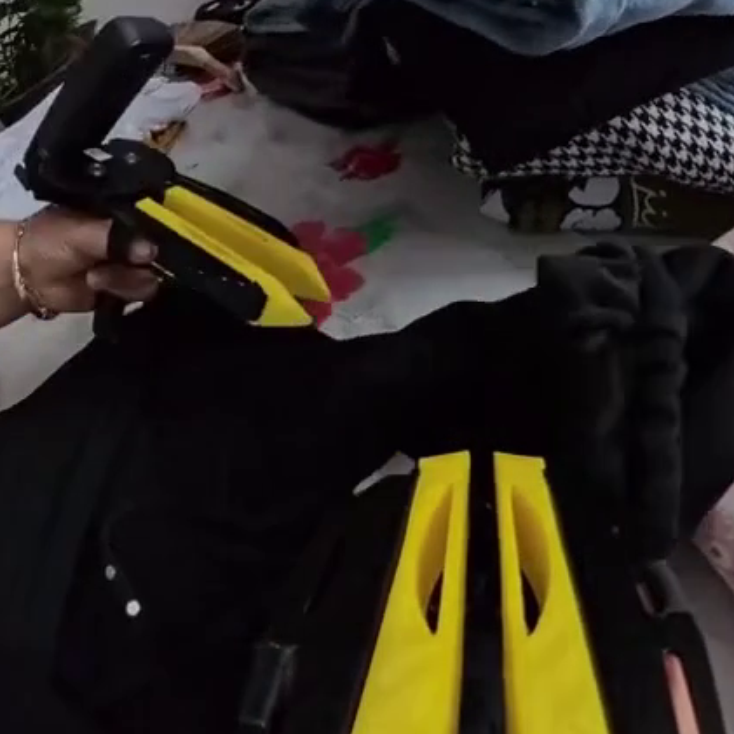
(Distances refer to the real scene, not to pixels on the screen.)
How far is the spot at pixel 286,175 located from the spot at pixel 176,114?
Answer: 13.8 in
Measure the spot at pixel 550,159 to the spot at pixel 712,108, straight line.
Answer: 4.7 in
The spot at pixel 360,422 is how far from the spot at pixel 579,724?
Answer: 10.4 in
From the camera, how far is the spot at pixel 176,114?
Answer: 29.8 in
Find the distance between the spot at pixel 550,159 and the camera.
Answer: 12.1 in
does the spot at pixel 286,175 sit closer to the lens than the spot at pixel 712,108 does
Return a boolean.
Answer: false
Estimate depth: the spot at pixel 360,422.
Answer: 12.2 in
